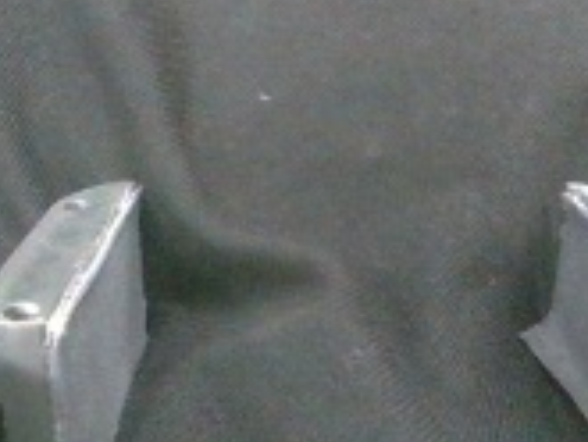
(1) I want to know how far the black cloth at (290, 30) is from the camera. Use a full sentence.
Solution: Measured from the camera, the black cloth at (290, 30) is 14.4 cm away.
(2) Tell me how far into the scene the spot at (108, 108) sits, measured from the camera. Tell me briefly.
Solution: The spot at (108, 108) is at a depth of 13.3 cm.
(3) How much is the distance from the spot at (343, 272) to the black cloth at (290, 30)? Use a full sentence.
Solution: A straight line from the spot at (343, 272) to the black cloth at (290, 30) would be 5.2 cm long.
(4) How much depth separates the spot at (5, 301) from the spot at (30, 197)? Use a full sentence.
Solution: With the spot at (5, 301) set to zero depth, the spot at (30, 197) sits at 4.9 cm.
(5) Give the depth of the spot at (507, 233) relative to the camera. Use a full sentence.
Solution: The distance from the camera to the spot at (507, 233) is 12.1 cm.
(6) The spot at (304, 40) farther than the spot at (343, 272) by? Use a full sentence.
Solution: The camera's distance to the spot at (304, 40) is greater than its distance to the spot at (343, 272) by 2.7 cm.
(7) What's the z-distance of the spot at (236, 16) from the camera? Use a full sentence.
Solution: Judging by eye, the spot at (236, 16) is 14.6 cm from the camera.
